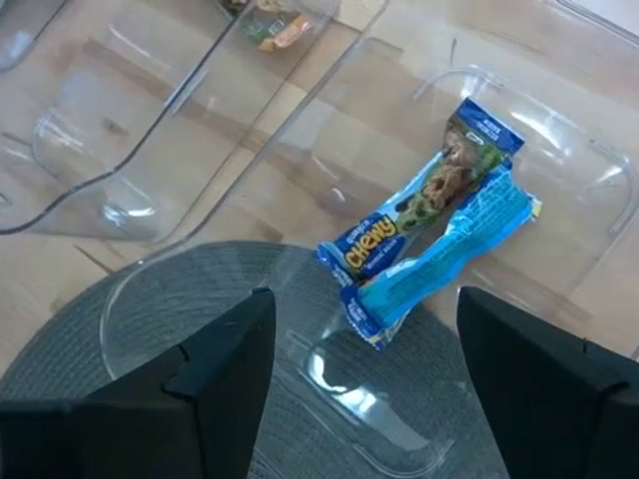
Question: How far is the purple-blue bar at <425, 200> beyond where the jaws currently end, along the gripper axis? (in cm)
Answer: 13.8

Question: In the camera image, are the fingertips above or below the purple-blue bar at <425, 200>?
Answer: Below.

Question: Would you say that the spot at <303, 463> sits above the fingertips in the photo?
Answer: No.

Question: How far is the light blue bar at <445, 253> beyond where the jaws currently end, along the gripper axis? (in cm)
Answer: 11.2

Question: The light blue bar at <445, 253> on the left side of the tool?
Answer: No.

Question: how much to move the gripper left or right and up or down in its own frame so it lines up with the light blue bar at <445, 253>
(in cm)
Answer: right by 4.5, then down by 3.1

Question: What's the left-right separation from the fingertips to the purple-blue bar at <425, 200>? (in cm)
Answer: right by 3.8

